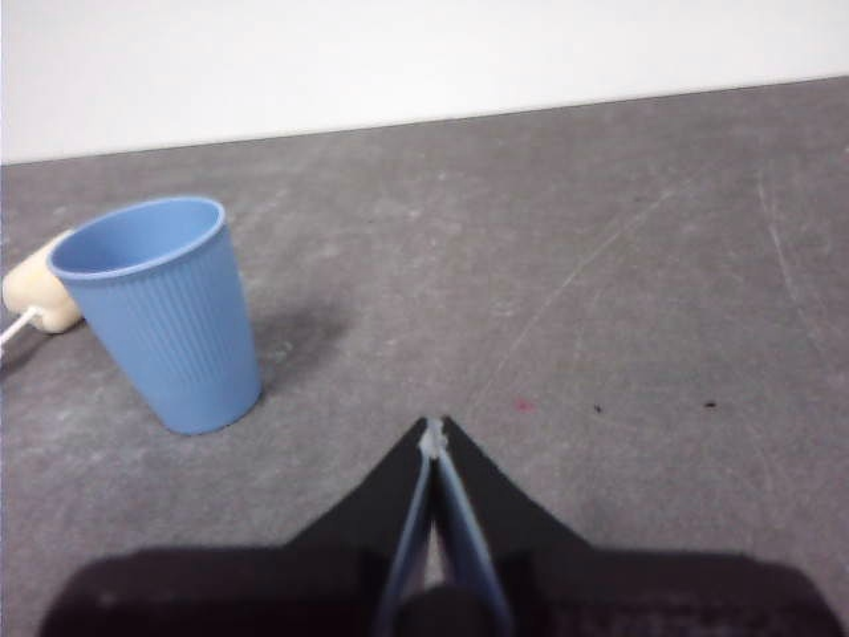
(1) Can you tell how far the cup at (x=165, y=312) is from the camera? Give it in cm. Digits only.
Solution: 26.6
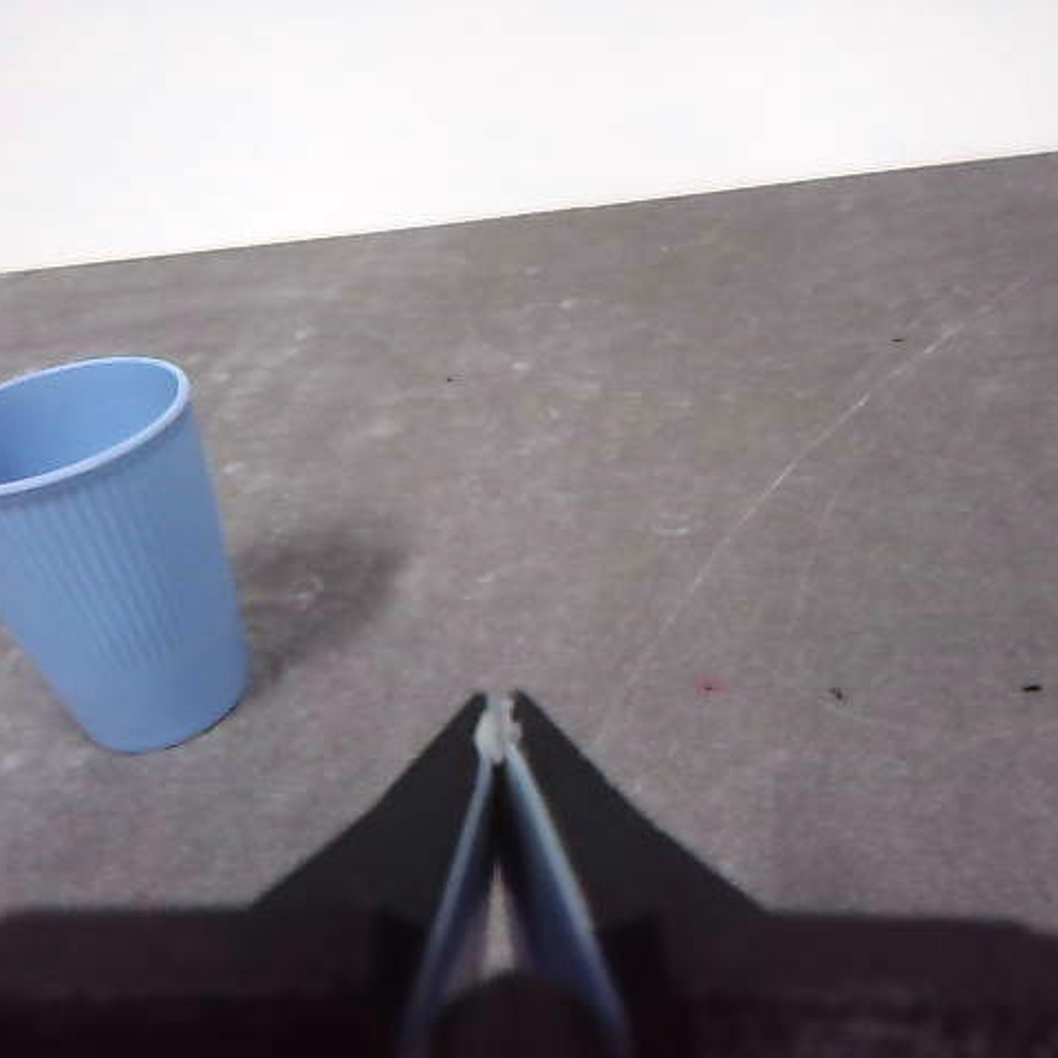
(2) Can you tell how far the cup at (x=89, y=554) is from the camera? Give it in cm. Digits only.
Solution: 27.0
